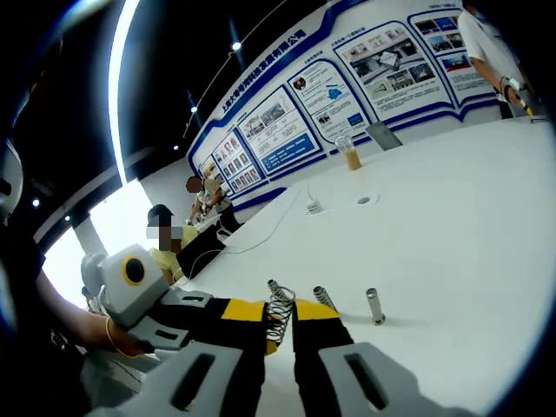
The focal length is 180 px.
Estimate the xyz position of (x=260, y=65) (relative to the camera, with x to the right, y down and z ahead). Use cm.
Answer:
(-29.5, -210.8, 193.4)

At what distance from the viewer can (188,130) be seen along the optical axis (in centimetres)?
368.9

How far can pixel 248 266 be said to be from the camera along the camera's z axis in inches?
19.61

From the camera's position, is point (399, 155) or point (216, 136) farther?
point (216, 136)

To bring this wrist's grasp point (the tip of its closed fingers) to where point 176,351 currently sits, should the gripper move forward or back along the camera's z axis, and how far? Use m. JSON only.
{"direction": "back", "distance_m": 0.037}

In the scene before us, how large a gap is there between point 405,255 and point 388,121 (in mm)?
2002

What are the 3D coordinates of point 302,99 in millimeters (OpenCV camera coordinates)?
(277, -1476, 1995)

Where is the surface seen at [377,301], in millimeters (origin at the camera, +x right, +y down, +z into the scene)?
(99, 89, 154)

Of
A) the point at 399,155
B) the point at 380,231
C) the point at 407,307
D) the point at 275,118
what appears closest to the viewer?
the point at 407,307

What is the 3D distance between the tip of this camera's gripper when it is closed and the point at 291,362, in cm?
13.3

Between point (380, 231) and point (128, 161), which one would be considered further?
point (128, 161)

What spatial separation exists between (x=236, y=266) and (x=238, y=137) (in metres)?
2.964

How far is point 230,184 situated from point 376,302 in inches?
159.36

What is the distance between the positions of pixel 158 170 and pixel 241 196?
2.529 metres

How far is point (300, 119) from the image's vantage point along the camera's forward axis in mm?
2191

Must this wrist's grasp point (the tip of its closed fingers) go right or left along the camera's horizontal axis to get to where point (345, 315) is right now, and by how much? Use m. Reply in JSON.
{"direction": "right", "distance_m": 0.081}

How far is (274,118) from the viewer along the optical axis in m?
2.391

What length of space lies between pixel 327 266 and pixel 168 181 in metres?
5.015

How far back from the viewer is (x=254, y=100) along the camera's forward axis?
7.769ft

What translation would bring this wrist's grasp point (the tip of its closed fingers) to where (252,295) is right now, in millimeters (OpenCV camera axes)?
(-65, 110, 232)

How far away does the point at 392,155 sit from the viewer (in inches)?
28.40

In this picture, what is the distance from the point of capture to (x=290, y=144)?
2.523 m

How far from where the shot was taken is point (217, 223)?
238.7cm

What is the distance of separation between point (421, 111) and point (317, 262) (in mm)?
2057

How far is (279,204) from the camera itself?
0.996 meters

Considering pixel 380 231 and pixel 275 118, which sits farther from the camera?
pixel 275 118

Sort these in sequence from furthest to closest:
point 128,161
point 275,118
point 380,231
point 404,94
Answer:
1. point 128,161
2. point 275,118
3. point 404,94
4. point 380,231
